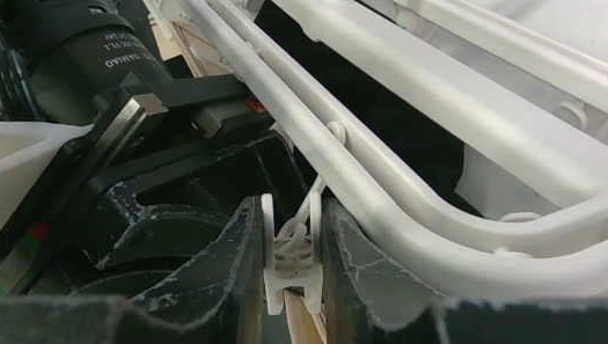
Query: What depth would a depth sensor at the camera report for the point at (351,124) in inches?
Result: About 6.2 inches.
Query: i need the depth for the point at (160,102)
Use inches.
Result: About 5.1 inches.
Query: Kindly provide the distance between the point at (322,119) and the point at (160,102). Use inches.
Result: About 2.2 inches.
